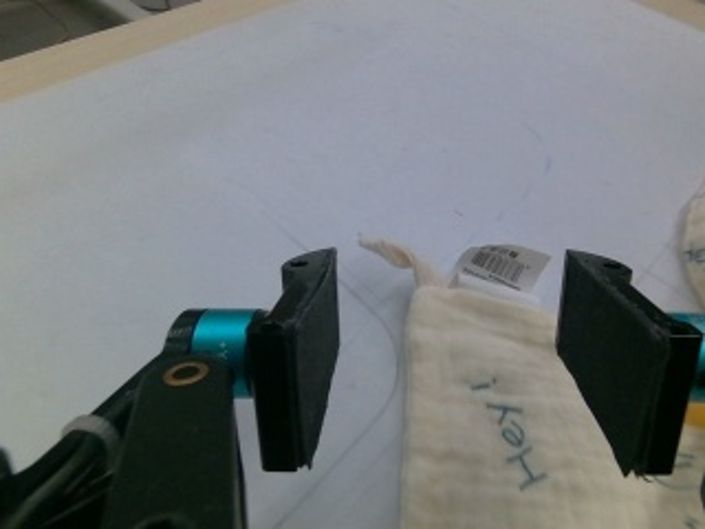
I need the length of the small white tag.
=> 2.9 centimetres.
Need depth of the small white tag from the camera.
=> 18.2 centimetres.
